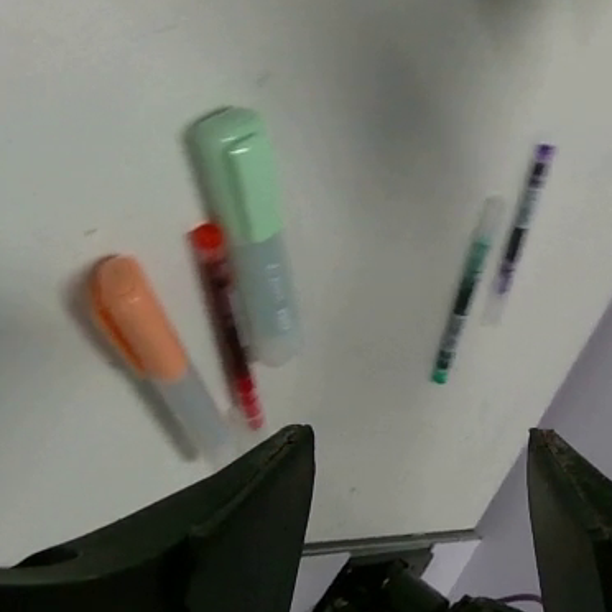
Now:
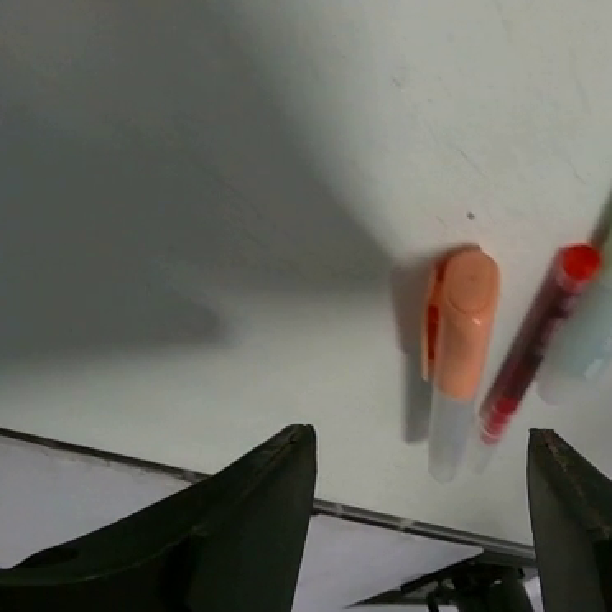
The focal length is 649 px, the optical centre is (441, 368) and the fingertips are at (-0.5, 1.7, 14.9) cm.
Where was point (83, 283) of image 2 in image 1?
out of view
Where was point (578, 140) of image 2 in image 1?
[133, 146]
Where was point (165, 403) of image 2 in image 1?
out of view
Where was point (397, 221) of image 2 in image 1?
[29, 257]
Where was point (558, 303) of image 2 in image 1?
[214, 275]
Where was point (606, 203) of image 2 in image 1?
[195, 186]
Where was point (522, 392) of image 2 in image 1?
[246, 366]
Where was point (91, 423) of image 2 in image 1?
out of view
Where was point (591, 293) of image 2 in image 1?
[231, 255]
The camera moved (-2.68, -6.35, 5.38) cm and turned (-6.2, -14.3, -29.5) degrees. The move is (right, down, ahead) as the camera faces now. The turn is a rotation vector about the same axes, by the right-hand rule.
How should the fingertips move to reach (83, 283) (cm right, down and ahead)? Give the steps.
Same point in image 1: out of view, so can't triangulate
Estimated depth ≈ 13.2 cm
Right of the camera = (x - centre x) * depth / focal length = (83 - 441) * 13.2 / 649 = -7.3 cm
Down from the camera = (y - centre y) * depth / focal length = (283 - 368) * 13.2 / 649 = -1.7 cm
Offset = (right, down, depth) - fingertips = (-7.3, -1.7, 13.2) - (-0.5, 1.7, 14.9) = (-6.8, -3.4, -1.7) cm
Would the fingertips close on that exact spot? no
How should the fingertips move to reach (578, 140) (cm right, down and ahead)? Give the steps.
Same point in image 1: (133, 146)
Lens distortion: small
With the camera's turn undone = (133, 146) rotated by (6.2, 14.3, 29.5) degrees = (457, -1)
Parallax in y = -1 - 140 = -141 px
Pixels from centre = -1 - 368 = -369 px
Depth = (focal length * move down - pixels from centre * move ahead) / parallax = (649 * (-6.35) - (-369) * 5.38) / (-141) = (-4121.15 - (-1985.22)) / (-141) = -2135.93 / (-141) = 15.1 cm
Right of the camera = (x - centre x) * depth / focal length = (578 - 441) * 15.1 / 649 = 3.2 cm
Down from the camera = (y - centre y) * depth / focal length = (140 - 368) * 15.1 / 649 = -5.3 cm
Offset = (right, down, depth) - fingertips = (3.2, -5.3, 15.1) - (-0.5, 1.7, 14.9) = (3.7, -7.0, 0.2) cm
Would the fingertips close on that exact spot? no
